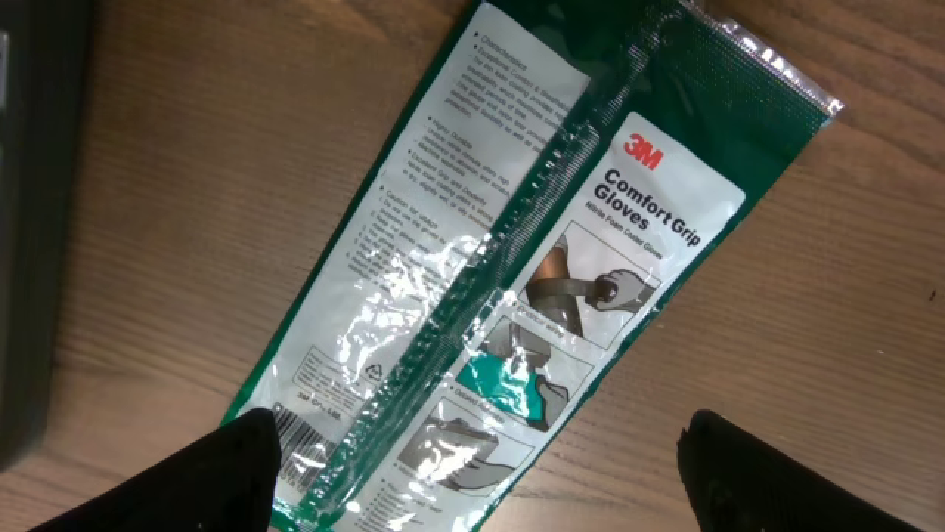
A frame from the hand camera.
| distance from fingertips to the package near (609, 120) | 5.6 inches |
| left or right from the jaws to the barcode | left |
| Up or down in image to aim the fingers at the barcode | down |
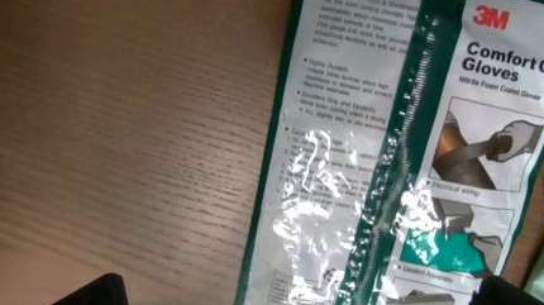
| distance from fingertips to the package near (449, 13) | 5.6 inches |
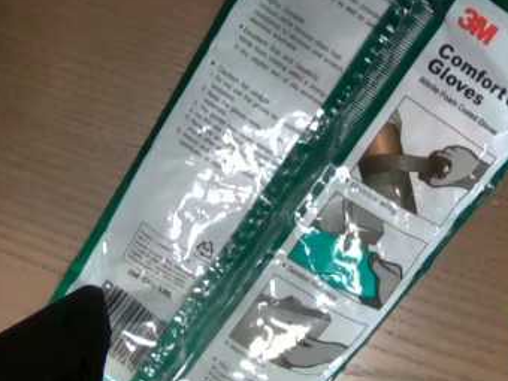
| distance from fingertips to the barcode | 7.0 inches |
